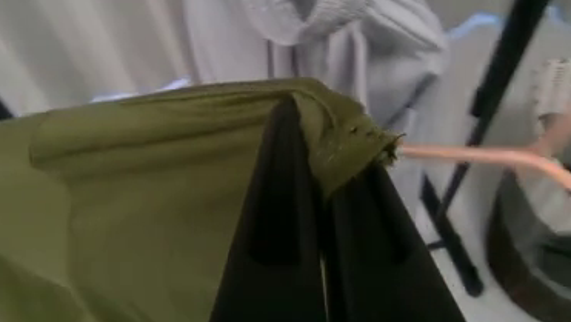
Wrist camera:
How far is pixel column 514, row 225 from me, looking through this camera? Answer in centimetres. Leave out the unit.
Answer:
106.1
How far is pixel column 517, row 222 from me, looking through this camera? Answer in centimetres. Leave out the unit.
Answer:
104.9
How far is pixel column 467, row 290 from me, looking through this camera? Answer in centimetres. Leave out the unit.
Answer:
121.2
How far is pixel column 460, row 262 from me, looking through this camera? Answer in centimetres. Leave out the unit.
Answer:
124.4
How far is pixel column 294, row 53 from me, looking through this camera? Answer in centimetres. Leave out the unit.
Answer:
56.0
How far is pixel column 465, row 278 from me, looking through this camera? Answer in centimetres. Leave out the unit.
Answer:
122.3
